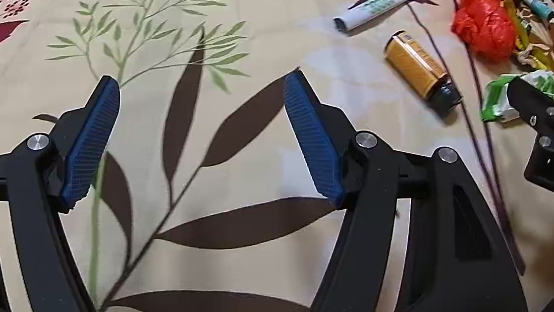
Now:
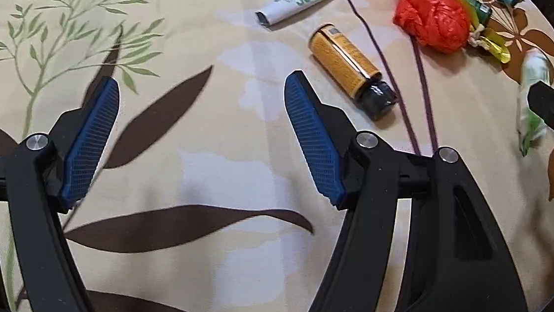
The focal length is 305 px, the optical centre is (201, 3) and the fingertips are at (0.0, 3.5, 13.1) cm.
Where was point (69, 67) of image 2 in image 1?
[151, 66]
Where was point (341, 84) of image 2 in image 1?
[414, 85]
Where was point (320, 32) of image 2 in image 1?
[395, 38]
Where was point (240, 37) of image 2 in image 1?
[320, 42]
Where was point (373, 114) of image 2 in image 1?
[442, 112]
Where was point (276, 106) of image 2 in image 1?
[360, 105]
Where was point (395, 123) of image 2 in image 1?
[457, 121]
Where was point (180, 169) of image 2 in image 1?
[280, 165]
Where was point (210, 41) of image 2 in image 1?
[294, 44]
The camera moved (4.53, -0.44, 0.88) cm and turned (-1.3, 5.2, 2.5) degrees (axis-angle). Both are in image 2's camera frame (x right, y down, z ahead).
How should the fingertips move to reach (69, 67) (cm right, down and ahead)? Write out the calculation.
In image 1: (151, 66)
Lens distortion: too large to triangulate
Depth ≈ 21.7 cm
Right of the camera ≈ -10.2 cm
Down from the camera ≈ 4.9 cm
From the fingertips = (right, down, depth) - fingertips = (-10.2, 4.9, 21.7) - (0.0, 3.5, 13.1) = (-10.2, 1.4, 8.6) cm
Between the fingers? no
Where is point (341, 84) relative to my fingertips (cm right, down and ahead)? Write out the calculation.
In image 1: (414, 85)
Lens distortion: too large to triangulate
Depth ≈ 17.0 cm
Right of the camera ≈ 8.7 cm
Down from the camera ≈ 5.0 cm
From the fingertips = (right, down, depth) - fingertips = (8.7, 5.0, 17.0) - (0.0, 3.5, 13.1) = (8.7, 1.5, 3.9) cm
Between the fingers? no
